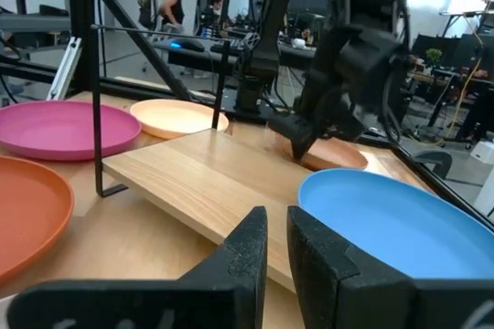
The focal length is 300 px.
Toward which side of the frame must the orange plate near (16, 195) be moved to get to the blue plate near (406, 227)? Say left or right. Right
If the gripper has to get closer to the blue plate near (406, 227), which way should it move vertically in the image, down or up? Down
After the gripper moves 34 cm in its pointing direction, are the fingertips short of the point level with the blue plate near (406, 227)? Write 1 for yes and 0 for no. 0
